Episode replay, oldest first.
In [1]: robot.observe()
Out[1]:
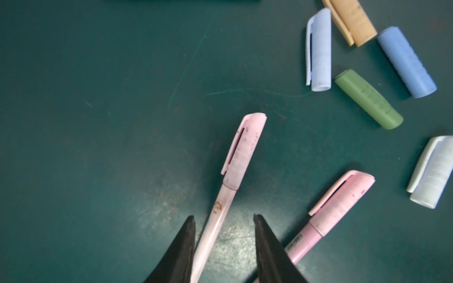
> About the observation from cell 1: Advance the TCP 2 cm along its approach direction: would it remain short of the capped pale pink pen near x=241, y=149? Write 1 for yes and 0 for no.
1
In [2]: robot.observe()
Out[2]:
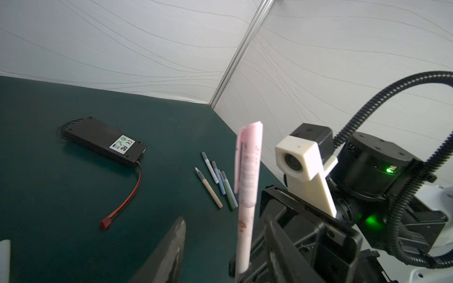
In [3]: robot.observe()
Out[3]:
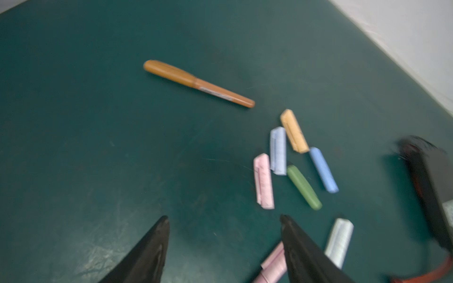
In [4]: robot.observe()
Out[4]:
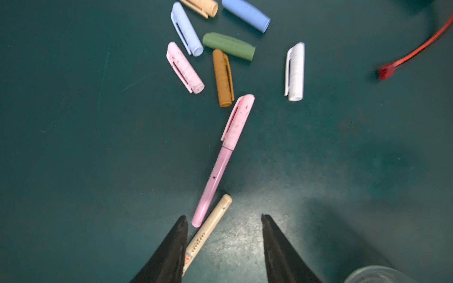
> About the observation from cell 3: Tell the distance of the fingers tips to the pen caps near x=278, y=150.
About 13.3 cm from the pen caps near x=278, y=150.
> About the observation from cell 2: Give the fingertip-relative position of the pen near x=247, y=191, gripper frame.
About 1.7 cm to the right, 0.8 cm up and 1.9 cm forward.
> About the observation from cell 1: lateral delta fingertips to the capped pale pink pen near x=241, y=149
For the capped pale pink pen near x=241, y=149: 1.5 cm to the right.
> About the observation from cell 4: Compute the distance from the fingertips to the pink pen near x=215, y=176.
My estimate: 6.8 cm.
